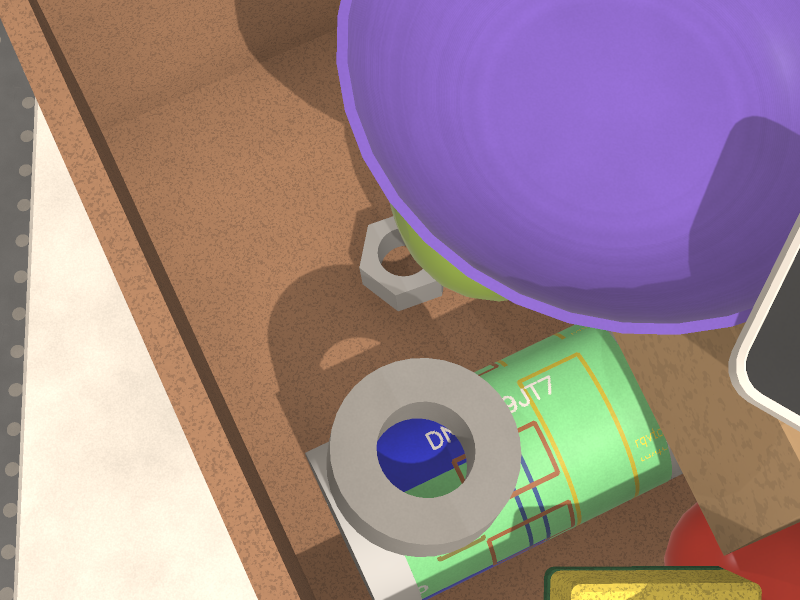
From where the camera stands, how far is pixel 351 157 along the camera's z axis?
62.9 cm

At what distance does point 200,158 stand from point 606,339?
20.0 centimetres

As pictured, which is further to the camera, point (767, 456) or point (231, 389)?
point (231, 389)

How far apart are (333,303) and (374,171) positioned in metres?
0.203

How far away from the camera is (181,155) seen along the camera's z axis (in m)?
0.634

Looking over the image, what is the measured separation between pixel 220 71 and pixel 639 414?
0.241m

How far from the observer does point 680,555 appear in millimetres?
512

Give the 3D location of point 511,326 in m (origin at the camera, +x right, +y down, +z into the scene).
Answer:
(0.044, 0.010, 0.597)

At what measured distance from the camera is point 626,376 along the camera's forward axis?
0.518 meters

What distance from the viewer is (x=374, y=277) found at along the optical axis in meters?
0.589

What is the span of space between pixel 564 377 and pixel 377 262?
105mm

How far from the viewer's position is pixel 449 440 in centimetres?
51.4

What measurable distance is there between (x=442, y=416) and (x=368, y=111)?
12.5 cm

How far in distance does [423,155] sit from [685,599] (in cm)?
15.6

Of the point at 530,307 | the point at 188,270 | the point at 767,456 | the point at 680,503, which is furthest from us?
the point at 188,270

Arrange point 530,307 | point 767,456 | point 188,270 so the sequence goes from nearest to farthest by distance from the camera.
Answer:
point 530,307, point 767,456, point 188,270

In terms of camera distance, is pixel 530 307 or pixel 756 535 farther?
pixel 756 535

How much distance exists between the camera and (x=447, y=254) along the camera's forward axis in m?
0.399

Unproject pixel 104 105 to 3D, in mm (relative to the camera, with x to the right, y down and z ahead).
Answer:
(-121, -80, 624)

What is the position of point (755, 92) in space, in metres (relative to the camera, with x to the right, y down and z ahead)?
(0.107, -0.063, 0.460)

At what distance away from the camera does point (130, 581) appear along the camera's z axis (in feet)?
1.871

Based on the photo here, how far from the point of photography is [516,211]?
1.453 feet
